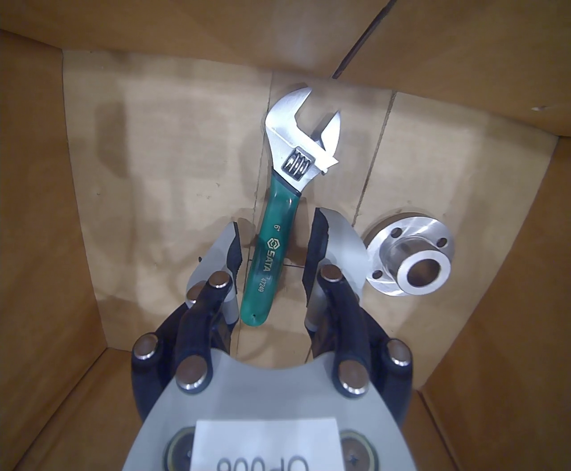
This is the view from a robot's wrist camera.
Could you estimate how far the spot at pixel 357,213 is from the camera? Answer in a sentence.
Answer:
In camera coordinates, the spot at pixel 357,213 has a depth of 133 mm.
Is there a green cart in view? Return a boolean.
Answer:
false
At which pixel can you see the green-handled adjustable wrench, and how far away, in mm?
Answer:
279,210, 126 mm
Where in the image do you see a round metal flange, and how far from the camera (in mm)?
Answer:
408,259, 118 mm
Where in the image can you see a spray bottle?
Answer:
I don't see the spray bottle anywhere in the frame.
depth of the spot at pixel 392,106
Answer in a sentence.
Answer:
From the viewpoint of this photo, the spot at pixel 392,106 is 114 mm away.
